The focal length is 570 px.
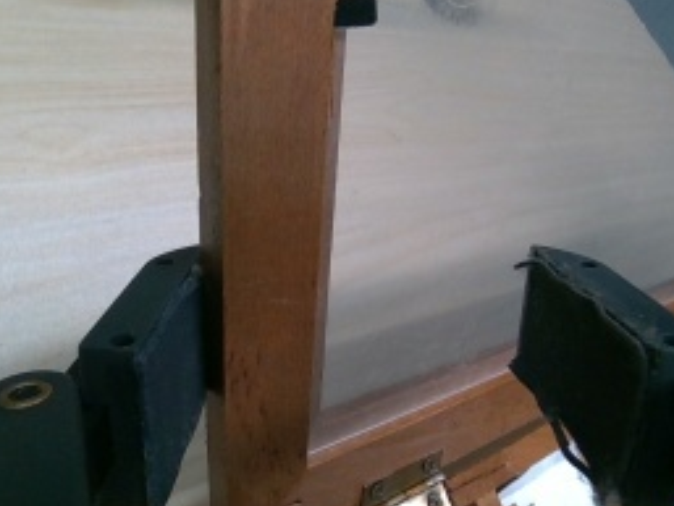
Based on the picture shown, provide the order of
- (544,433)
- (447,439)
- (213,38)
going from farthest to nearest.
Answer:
(544,433) > (447,439) > (213,38)

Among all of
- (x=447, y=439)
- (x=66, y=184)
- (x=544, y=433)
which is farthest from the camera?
(x=66, y=184)

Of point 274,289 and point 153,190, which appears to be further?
point 153,190

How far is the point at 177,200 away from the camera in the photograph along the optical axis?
0.634 ft

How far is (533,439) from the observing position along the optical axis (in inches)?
5.98

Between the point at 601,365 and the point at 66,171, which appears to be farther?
the point at 66,171

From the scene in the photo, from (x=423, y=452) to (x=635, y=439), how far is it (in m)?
0.068

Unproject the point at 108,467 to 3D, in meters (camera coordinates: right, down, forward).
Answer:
(-0.028, 0.026, 0.068)

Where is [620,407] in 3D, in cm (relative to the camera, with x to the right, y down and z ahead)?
(3.6, 2.0, 7.3)

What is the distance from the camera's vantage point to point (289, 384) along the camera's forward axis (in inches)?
3.56

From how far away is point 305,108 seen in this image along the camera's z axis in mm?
78

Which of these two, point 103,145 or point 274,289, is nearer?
point 274,289

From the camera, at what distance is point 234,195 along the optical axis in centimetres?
7.7

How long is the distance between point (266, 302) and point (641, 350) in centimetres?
4.9

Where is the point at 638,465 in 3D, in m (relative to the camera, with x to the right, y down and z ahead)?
(0.037, 0.026, 0.071)

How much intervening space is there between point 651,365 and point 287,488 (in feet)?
0.196

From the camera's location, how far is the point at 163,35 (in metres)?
0.224

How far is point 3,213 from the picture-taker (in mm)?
163

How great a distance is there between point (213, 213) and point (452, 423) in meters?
0.081

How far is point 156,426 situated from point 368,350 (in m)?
0.046

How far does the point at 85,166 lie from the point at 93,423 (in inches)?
5.43

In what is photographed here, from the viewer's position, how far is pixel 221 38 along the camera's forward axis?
7.0 centimetres

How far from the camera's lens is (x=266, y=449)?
9.1 centimetres
